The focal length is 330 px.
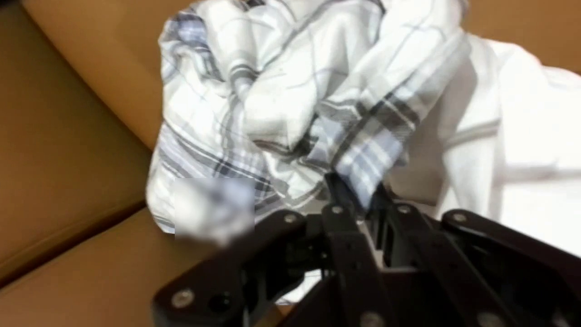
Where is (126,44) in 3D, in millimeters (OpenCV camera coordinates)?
(-220, -158, 442)

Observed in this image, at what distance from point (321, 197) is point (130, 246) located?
0.360m

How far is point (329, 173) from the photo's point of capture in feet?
0.517

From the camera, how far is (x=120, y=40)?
443mm

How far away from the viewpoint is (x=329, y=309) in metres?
0.082

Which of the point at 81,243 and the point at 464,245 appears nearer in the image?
the point at 464,245

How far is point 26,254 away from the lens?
363 millimetres

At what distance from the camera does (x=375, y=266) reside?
0.294 ft

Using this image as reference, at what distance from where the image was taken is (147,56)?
1.423ft

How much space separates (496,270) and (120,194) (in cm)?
46.4

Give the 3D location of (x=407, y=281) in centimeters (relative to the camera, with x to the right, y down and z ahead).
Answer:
(3.2, 3.3, 9.3)

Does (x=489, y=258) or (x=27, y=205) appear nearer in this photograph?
(x=489, y=258)

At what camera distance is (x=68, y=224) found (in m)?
0.399

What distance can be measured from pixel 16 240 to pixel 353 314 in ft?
1.407

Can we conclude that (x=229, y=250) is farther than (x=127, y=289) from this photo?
No

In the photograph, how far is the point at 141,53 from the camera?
437mm

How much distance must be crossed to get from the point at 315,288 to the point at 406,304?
2.3 centimetres
